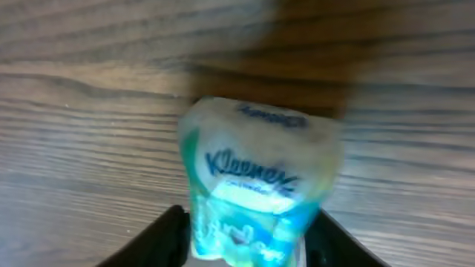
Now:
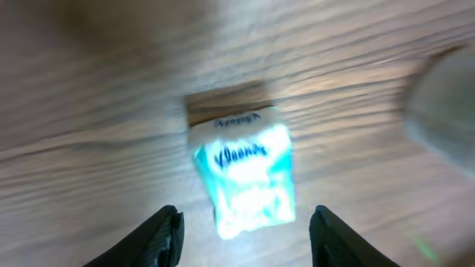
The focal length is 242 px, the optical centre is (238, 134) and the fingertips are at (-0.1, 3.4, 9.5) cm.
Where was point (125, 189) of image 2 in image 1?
[98, 149]
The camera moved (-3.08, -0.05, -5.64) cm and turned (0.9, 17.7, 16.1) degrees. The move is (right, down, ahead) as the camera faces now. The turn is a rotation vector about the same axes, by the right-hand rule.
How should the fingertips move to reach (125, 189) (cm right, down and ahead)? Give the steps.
In image 1: (98, 149)
Lens distortion: small
Without the rotation = (98, 149) rotated by (-0.9, -17.7, -16.1) degrees = (-13, 219)
Shift in x = -13 − 125 = -138 px
Pixels from centre = -13 − 238 = -251 px
Depth = (focal length × move right − pixels from centre × move ahead) ÷ shift = (242 × (-3.08) − (-251) × (-5.64)) ÷ (-138) = (-745.36 − 1415.64) ÷ (-138) = -2161 ÷ (-138) = 15.7 cm
Right of the camera = (x − centre x) × depth ÷ focal length = (125 − 238) × 15.7 ÷ 242 = -7.3 cm
Down from the camera = (y − centre y) × depth ÷ focal length = (189 − 134) × 15.7 ÷ 242 = 3.6 cm
From the fingertips = (right, down, depth) − fingertips = (-7.3, 3.6, 15.7) − (-0.1, 3.4, 9.5) = (-7.2, 0.2, 6.2) cm
Would the fingertips close on that exact spot? no
